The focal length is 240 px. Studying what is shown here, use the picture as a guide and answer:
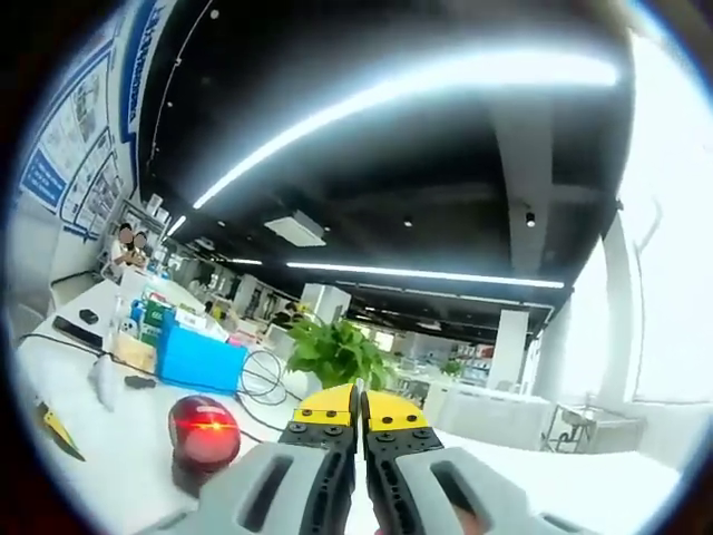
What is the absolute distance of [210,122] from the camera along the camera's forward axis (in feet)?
6.79

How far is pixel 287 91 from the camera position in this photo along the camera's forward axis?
5.465 ft

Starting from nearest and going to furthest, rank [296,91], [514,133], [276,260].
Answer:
[514,133], [296,91], [276,260]

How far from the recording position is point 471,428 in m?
0.74

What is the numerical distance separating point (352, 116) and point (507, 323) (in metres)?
4.89

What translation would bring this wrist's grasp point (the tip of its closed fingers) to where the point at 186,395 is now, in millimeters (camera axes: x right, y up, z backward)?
(-426, -214, -231)

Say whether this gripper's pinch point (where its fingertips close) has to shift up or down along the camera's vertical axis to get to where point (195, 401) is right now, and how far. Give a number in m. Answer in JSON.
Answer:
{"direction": "down", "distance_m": 0.079}

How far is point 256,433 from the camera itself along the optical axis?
371 mm

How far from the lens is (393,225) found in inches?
130.58

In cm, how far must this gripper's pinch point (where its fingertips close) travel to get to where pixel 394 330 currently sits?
521.0

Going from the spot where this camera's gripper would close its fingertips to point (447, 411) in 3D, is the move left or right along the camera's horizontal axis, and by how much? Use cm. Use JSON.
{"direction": "right", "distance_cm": 31.1}

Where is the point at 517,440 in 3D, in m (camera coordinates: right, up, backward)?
(0.560, -0.632, -0.604)

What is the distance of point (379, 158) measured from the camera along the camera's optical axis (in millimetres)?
2295

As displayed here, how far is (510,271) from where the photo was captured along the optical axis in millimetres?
3323

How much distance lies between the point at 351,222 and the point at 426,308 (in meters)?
2.78

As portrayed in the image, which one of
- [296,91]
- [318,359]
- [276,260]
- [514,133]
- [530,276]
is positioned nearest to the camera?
[318,359]

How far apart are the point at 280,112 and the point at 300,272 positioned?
4.04m

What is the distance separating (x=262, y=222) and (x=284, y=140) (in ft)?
8.52

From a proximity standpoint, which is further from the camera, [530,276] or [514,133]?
[530,276]

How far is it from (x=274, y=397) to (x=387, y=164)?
7.790ft

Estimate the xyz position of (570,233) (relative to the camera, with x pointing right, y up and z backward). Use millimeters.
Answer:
(2523, 530, -2150)

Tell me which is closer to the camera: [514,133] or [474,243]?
[514,133]

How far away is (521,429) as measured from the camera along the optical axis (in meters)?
0.62

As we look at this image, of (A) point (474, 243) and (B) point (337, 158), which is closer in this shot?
(B) point (337, 158)

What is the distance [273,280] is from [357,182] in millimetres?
3661

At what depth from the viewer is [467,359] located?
4.83 metres

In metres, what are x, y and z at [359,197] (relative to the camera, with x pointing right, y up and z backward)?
(-0.148, 1.013, -2.969)
